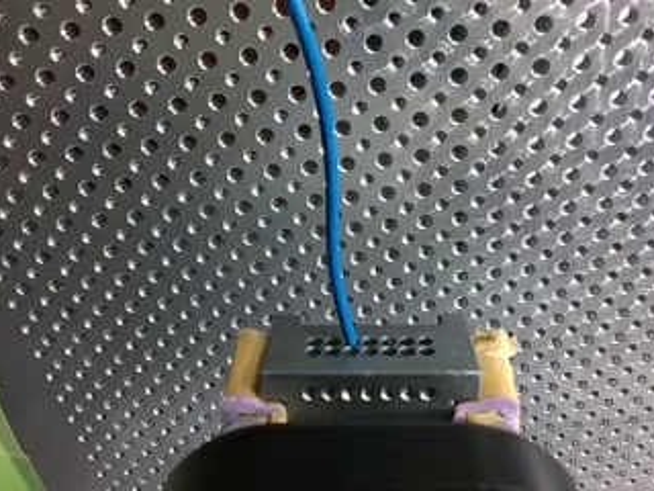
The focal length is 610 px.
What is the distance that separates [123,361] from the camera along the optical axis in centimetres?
40.8

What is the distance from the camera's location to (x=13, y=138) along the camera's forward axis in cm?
33.3

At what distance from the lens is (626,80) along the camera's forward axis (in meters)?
0.30

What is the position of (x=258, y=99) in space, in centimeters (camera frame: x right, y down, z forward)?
(-3.4, -7.4, 31.6)

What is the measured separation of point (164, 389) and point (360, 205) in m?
0.19

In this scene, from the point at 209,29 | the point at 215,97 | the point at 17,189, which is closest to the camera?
the point at 209,29

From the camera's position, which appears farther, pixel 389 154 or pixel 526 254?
pixel 526 254

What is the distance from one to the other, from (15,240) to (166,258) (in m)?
0.08

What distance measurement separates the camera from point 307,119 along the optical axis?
1.042ft

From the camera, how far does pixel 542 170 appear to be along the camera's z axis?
1.074 ft

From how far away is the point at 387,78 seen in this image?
30.5 centimetres

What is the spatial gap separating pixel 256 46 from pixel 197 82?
0.04 metres

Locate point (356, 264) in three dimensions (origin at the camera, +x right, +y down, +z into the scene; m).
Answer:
(0.018, 0.011, 0.363)

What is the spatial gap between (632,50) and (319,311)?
8.75 inches

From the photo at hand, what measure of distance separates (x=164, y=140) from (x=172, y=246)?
6.5cm

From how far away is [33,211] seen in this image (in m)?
0.35

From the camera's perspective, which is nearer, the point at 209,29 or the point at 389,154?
the point at 209,29

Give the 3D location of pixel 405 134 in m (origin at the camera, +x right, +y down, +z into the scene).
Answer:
(0.041, -0.058, 0.319)

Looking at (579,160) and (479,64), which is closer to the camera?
(479,64)

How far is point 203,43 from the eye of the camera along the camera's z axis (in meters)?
0.30

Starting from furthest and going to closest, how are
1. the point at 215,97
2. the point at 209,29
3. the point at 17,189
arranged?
the point at 17,189 > the point at 215,97 > the point at 209,29

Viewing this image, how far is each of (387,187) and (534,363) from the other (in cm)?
16.3

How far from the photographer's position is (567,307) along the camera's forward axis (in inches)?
14.79
